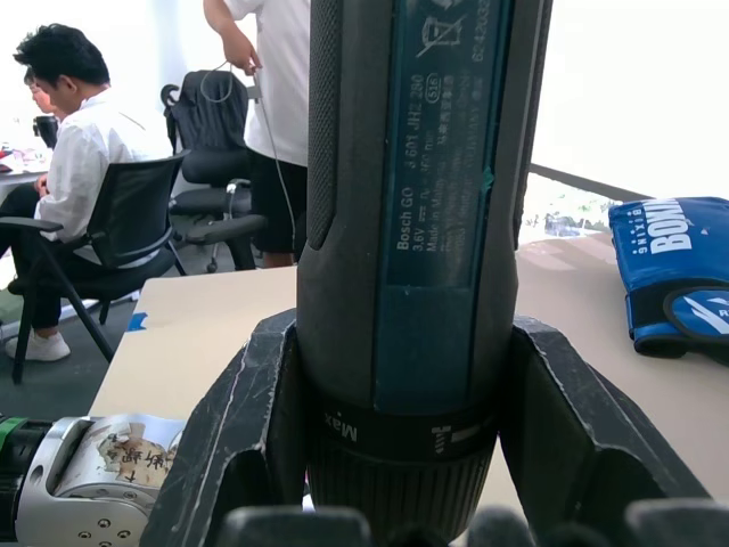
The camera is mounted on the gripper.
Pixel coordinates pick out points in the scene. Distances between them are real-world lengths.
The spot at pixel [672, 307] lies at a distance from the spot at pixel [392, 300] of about 490 mm.
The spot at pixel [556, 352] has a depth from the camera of 70 mm.
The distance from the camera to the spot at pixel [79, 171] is 1315 mm.
